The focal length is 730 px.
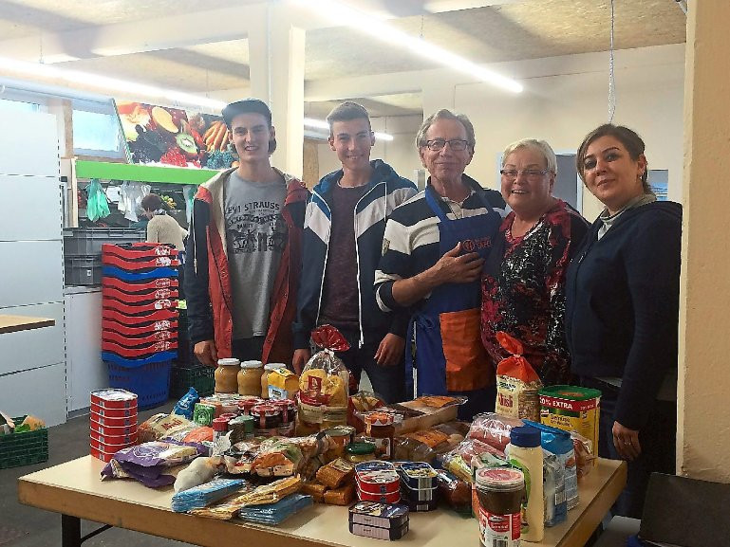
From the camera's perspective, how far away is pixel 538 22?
8.84 metres

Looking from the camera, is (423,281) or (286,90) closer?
(423,281)

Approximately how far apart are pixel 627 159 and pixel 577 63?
362 inches

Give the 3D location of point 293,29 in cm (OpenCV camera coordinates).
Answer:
(-67, -230, 685)

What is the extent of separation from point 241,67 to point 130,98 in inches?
92.5

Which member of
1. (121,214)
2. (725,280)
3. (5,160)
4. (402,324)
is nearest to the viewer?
(725,280)

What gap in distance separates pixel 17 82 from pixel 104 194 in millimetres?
1506

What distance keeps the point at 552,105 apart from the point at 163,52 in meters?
5.78

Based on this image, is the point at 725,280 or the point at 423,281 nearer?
the point at 725,280

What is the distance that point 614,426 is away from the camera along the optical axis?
2.20m

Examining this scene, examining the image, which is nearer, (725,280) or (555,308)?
(725,280)

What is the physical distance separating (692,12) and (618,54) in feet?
30.1

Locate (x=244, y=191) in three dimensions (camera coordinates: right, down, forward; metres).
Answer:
(-0.54, -0.37, 3.27)

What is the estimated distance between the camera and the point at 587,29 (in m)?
9.24

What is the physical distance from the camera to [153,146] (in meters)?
6.77

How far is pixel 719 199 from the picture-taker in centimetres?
189

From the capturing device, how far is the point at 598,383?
2297 millimetres

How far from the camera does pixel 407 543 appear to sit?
1517 millimetres

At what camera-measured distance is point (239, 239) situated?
3242mm

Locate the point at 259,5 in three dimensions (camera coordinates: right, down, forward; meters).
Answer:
(-1.02, -2.60, 7.04)

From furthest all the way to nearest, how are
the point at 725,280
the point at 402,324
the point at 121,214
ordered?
1. the point at 121,214
2. the point at 402,324
3. the point at 725,280

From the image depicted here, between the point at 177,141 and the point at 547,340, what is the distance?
5.39m

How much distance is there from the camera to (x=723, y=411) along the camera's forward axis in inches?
75.2
